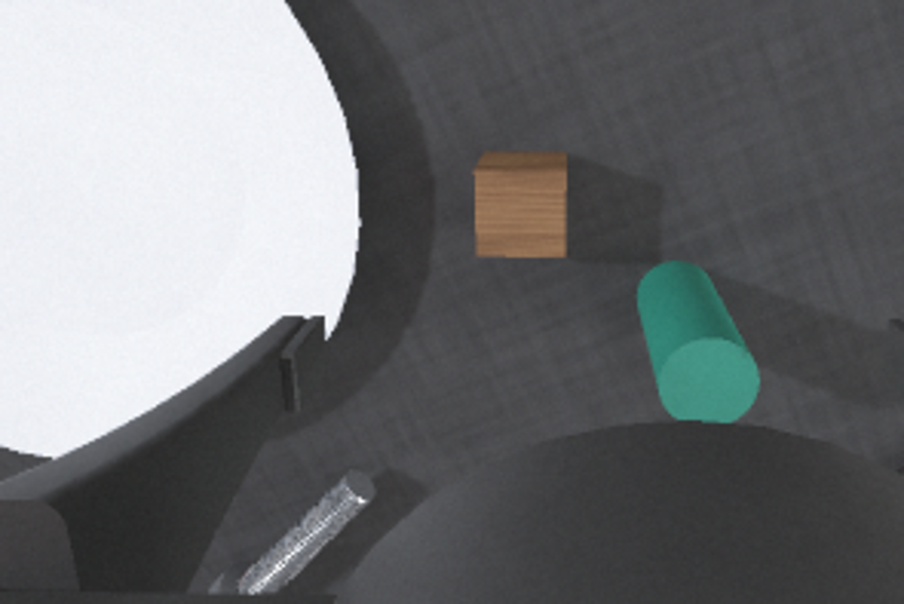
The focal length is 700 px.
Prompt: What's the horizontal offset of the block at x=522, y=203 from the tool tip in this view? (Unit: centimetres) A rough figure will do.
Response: left by 2 cm

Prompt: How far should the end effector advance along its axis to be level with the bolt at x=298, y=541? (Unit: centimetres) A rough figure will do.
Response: 13 cm

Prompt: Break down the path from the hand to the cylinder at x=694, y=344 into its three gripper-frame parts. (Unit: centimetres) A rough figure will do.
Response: right by 3 cm, then down by 4 cm, then forward by 8 cm

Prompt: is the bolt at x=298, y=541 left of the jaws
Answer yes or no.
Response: yes

